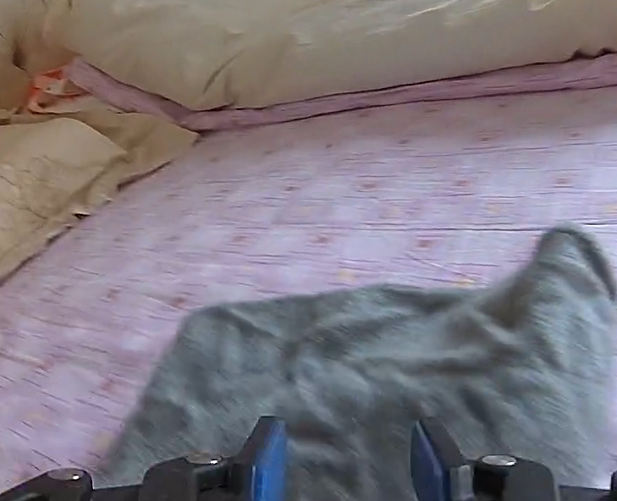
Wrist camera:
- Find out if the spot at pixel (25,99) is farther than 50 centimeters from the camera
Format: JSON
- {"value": true}
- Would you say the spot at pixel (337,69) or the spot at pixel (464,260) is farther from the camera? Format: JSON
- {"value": "spot at pixel (337,69)"}
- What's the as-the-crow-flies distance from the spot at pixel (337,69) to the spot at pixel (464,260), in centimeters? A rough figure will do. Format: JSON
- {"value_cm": 37}
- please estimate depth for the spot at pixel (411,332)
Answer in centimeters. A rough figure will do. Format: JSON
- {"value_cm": 27}
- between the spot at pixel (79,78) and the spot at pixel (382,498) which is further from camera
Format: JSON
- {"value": "spot at pixel (79,78)"}
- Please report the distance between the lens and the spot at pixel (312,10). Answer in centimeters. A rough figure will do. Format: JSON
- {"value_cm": 78}
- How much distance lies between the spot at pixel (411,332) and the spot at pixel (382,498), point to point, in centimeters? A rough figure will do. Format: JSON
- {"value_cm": 9}
